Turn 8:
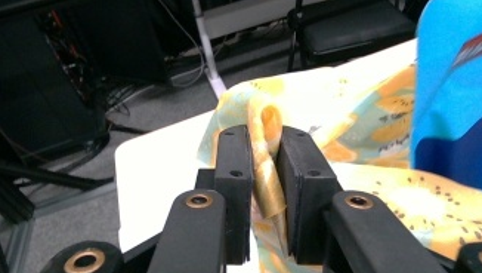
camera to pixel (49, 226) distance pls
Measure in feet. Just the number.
4.1

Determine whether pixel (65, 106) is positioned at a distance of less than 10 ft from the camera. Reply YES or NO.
YES.

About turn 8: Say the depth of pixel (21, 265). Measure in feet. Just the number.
3.7

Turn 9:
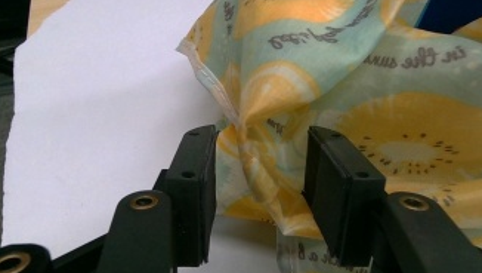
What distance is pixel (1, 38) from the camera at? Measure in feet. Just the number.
4.3

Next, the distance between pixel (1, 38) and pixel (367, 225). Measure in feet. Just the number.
5.4

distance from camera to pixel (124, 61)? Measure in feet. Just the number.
0.9

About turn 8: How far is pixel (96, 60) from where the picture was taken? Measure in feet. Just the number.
6.2

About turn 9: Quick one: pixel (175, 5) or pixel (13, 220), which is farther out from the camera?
pixel (175, 5)

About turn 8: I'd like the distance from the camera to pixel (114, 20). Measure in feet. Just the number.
5.4

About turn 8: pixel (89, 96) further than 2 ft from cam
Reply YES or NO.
YES.

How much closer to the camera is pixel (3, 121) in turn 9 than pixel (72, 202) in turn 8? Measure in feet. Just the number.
0.8

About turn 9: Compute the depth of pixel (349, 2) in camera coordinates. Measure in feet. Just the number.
0.3

